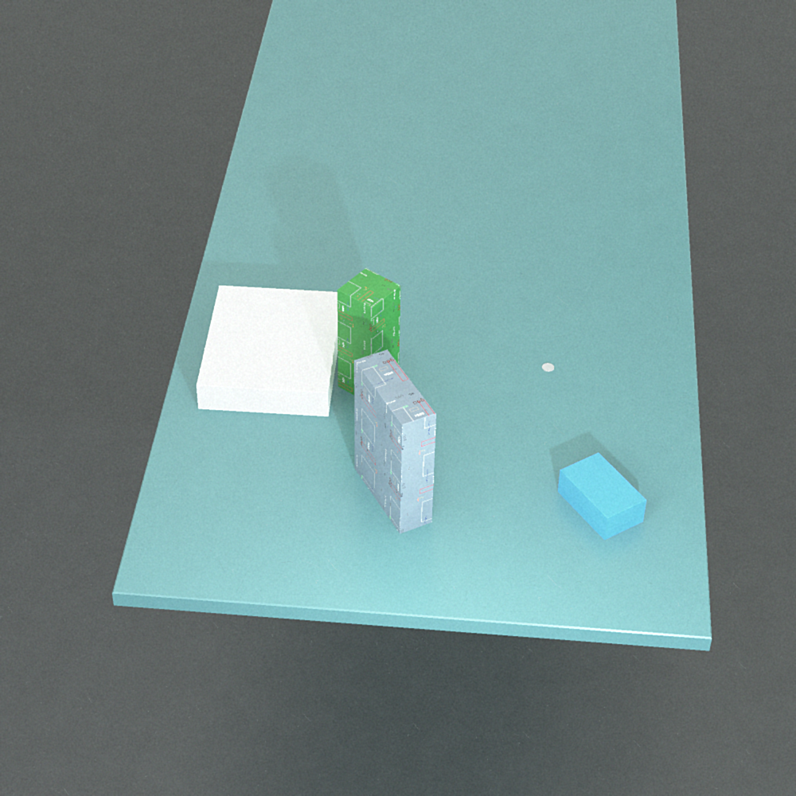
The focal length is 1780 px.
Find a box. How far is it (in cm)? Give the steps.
Location: (602, 496)
Opposite edges: (572, 465), (631, 526)
Span in the image = √((631 - 572)² + (526 - 465)²) = 85 px
True span ≈ 12.9 cm
Depth = focal length × true span / span in the image = 1780 × 12.9 / 85 = 270.1 cm
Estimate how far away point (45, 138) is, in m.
5.04
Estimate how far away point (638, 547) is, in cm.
266.1
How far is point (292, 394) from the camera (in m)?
2.83
